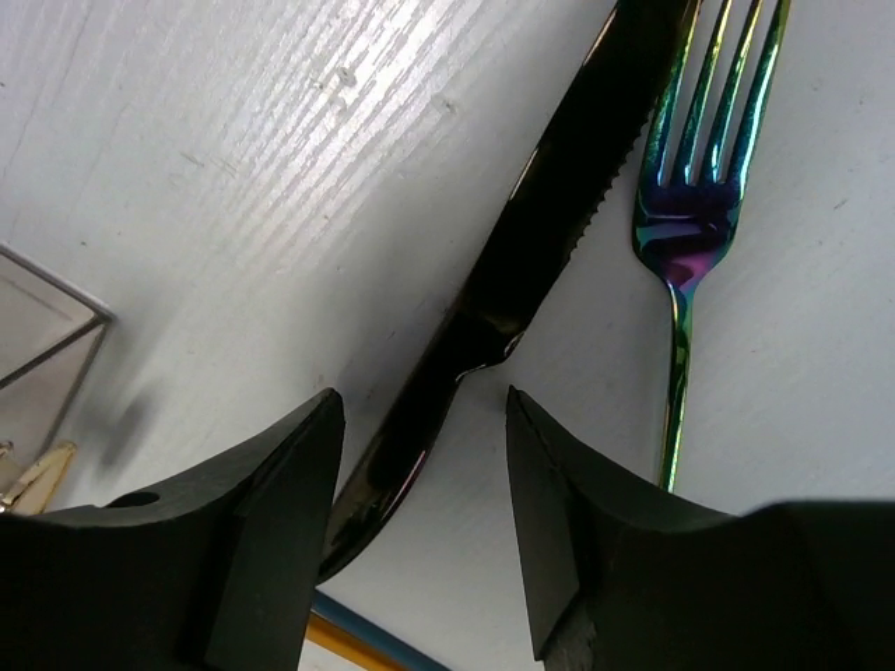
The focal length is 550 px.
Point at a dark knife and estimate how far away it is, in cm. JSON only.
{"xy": [592, 132], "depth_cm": 11.8}
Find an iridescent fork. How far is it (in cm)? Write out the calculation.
Position in the image: (688, 210)
Endpoints: (633, 222), (730, 245)
Span in pixels = √((730 − 633)² + (245 − 222)²) = 100 px
Physical span ≈ 2.3 cm
Distance = focal length × physical span ÷ span in pixels = 550 × 2.3 ÷ 100 = 12.7 cm
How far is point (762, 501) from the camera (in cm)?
15.8
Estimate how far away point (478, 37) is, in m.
0.113
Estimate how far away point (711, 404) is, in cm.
14.6
